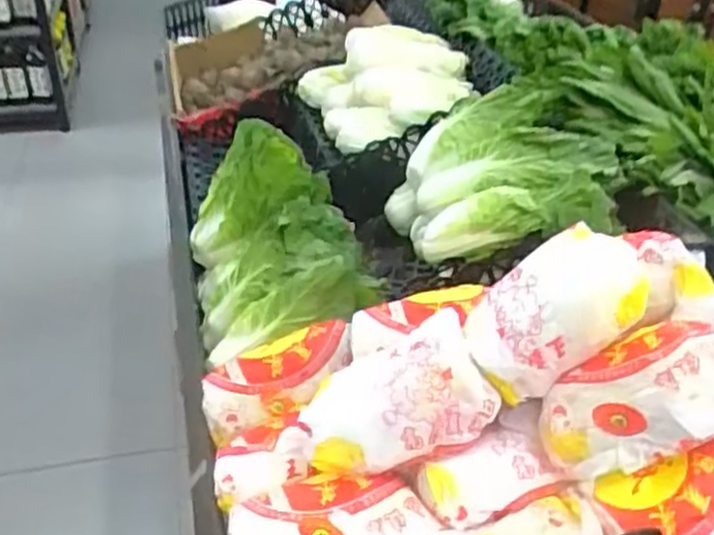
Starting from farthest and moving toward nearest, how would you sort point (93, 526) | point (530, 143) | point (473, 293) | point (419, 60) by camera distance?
1. point (93, 526)
2. point (419, 60)
3. point (530, 143)
4. point (473, 293)

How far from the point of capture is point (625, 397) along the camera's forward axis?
2.088 ft

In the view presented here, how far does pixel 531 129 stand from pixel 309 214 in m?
0.34

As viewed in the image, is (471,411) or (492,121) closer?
(471,411)

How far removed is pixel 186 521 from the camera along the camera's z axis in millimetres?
1838

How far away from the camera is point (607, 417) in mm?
649

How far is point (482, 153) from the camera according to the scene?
1.07 m

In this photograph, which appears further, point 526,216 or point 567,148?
point 567,148

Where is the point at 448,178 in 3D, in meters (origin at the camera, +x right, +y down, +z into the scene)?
(0.127, -0.124, 1.042)

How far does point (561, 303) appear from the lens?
685 millimetres

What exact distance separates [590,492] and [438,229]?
15.10 inches

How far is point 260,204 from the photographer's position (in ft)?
3.53

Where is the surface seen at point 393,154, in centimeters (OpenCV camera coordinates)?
(6.2, -19.0, 126.7)

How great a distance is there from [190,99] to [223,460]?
1.22 metres

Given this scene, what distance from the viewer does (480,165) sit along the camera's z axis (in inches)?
41.21

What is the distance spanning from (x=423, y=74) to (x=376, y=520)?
1.10 m

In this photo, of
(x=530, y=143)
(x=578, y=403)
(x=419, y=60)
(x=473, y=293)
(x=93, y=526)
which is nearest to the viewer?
(x=578, y=403)

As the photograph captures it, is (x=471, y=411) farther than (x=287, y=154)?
No

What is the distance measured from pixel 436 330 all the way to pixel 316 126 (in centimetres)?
76.7

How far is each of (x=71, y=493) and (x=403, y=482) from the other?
4.734ft

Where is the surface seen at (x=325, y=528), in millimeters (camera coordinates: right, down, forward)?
(-28, 230, 669)

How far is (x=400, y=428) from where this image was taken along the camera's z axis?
677 millimetres

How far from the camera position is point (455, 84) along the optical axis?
61.63 inches
